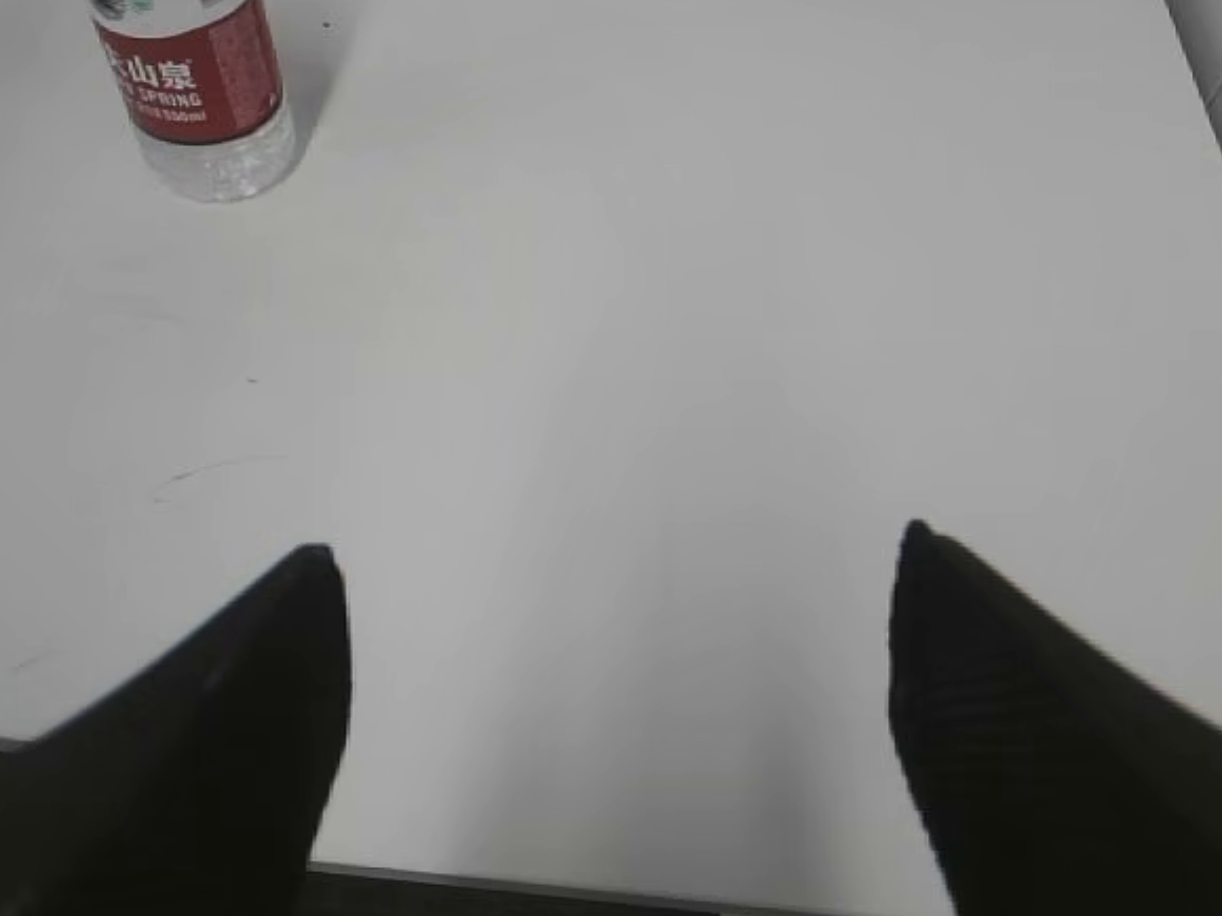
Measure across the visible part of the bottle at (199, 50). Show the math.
Physical span ≈ 6.1 cm
Opposite edges: (112, 72), (270, 33)
Span in pixels = sqrt((270 - 112)^2 + (72 - 33)^2) = 163 px
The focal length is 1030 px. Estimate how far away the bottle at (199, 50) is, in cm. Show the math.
Distance from the camera = focal length * physical span / span in pixels = 1030 * 6.1 / 163 = 38.5 cm
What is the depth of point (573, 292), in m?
0.437
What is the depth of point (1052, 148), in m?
0.511
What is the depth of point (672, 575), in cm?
36.2
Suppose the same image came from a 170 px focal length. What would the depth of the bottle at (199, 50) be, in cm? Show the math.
Distance from the camera = focal length * physical span / span in pixels = 170 * 6.1 / 163 = 6.4 cm
